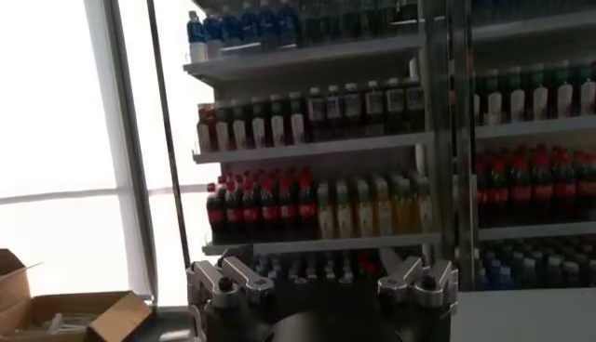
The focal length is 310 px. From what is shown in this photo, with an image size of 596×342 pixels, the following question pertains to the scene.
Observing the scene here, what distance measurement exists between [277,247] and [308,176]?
0.306 meters

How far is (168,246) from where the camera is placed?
77.54 inches

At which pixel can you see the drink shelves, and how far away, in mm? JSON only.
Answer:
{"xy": [317, 149], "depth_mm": 1126}

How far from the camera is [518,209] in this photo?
42.27 inches

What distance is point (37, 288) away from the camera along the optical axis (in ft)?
6.970

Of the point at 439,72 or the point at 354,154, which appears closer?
the point at 439,72

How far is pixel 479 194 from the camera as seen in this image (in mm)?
1068

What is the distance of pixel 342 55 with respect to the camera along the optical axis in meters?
1.116

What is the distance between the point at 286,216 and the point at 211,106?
513 millimetres

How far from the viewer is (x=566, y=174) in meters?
1.035

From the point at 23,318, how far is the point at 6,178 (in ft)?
2.970

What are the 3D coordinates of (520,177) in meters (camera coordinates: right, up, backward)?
(0.772, -0.004, -1.058)

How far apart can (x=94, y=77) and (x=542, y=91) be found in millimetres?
2237

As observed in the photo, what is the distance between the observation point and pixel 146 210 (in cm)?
193.0

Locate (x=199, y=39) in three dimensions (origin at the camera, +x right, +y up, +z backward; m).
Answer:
(-0.379, 0.526, -1.179)

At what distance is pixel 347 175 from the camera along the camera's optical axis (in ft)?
4.748

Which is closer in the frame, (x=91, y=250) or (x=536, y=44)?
(x=536, y=44)

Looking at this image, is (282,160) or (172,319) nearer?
(282,160)
